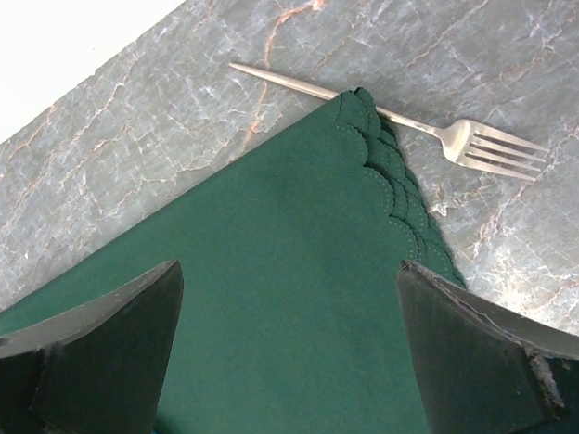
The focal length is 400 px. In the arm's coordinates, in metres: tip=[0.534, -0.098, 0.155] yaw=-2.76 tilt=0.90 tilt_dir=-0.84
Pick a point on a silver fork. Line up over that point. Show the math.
Silver fork: at (473, 148)
Spot straight below the gripper: (369, 236)
Offset right in the picture: about 0.064 m
Offset up in the picture: about 0.056 m
Picture right, in the arm's axes = (cos(yaw), sin(yaw)) = (cos(-2.76), sin(-2.76)) = (-0.928, -0.372)
Picture up, in the arm's axes = (-sin(yaw), cos(yaw)) = (0.372, -0.928)
Move = offset right * picture right + offset up * picture up = 0.064 * (-0.928, -0.372) + 0.056 * (0.372, -0.928) = (-0.039, -0.076) m
Goal = tip + move = (0.534, -0.098) + (-0.039, -0.076) = (0.495, -0.174) m
Length of the move = sqrt((-0.039)^2 + (-0.076)^2) = 0.085 m
Lined up before the move (within 0.02 m)? 0.085 >= 0.02, so no
